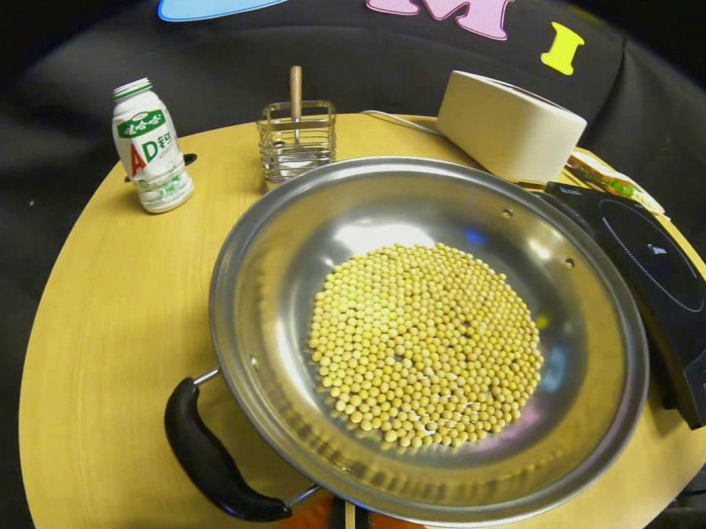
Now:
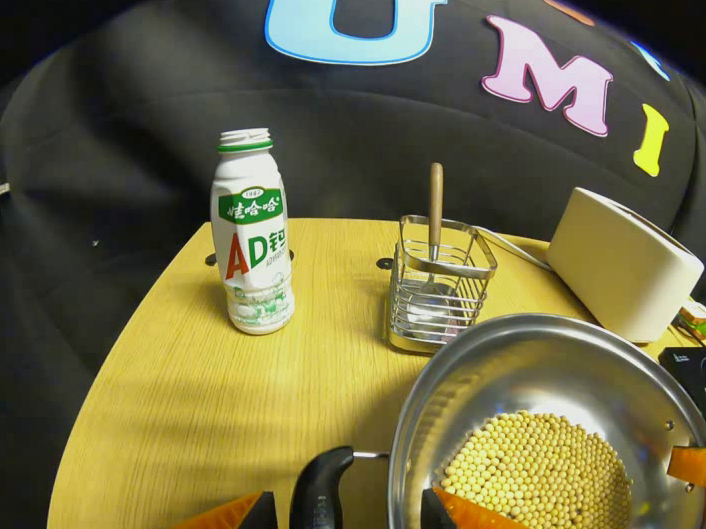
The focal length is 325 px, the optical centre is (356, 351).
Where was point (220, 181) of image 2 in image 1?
[116, 116]
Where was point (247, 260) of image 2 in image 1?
[144, 158]
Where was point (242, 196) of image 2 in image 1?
[132, 120]
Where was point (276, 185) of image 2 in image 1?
[158, 107]
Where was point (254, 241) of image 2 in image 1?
[146, 145]
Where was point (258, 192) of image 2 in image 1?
[144, 115]
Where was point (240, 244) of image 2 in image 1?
[137, 150]
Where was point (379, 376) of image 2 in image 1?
hidden
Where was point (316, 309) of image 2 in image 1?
[209, 188]
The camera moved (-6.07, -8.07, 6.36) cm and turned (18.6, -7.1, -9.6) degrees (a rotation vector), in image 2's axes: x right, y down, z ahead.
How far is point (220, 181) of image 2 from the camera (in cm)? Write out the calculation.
Same point in image 1: (116, 116)
Lens distortion: too large to triangulate
Depth ≈ 17.6 cm
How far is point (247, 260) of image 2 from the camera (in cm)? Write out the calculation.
Same point in image 1: (144, 158)
Lens distortion: too large to triangulate
Depth ≈ 21.6 cm
